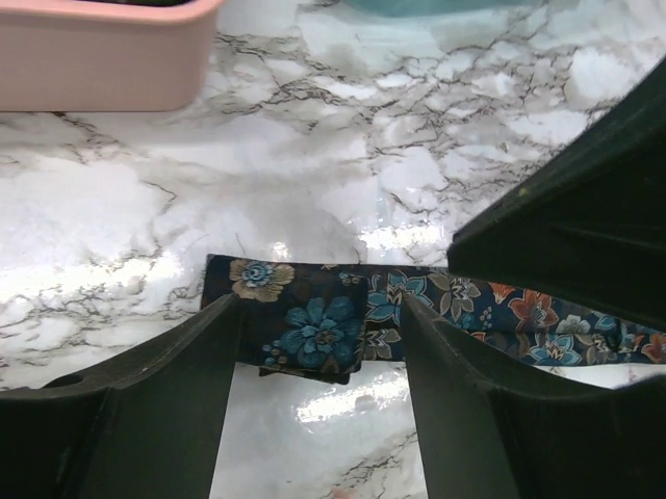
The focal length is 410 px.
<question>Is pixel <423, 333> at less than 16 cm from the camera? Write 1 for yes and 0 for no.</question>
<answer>1</answer>
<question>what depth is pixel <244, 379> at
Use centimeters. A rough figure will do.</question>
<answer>Depth: 20 cm.</answer>
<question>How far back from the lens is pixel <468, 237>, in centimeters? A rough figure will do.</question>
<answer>It's 13 cm away.</answer>
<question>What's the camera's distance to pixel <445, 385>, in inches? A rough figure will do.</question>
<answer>Around 4 in.</answer>
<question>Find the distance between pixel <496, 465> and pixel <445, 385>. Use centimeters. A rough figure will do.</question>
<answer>Straight line: 3 cm.</answer>
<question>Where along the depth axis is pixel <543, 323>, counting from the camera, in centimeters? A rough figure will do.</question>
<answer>About 25 cm from the camera.</answer>
